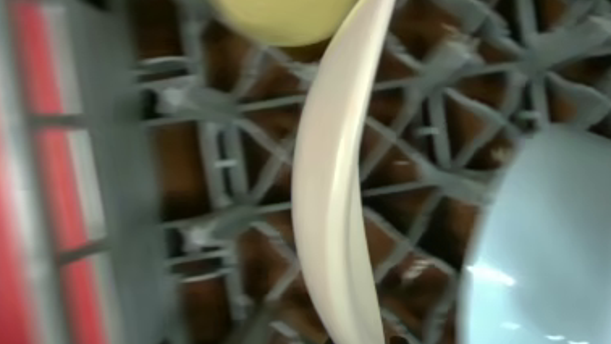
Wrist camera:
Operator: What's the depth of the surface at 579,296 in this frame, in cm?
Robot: 15.1
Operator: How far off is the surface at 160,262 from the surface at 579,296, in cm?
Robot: 19.7
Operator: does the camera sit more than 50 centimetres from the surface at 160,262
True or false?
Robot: False.
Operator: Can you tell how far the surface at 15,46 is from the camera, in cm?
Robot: 19.5
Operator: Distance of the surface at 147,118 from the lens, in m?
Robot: 0.276
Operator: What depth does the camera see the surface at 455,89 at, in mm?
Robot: 257
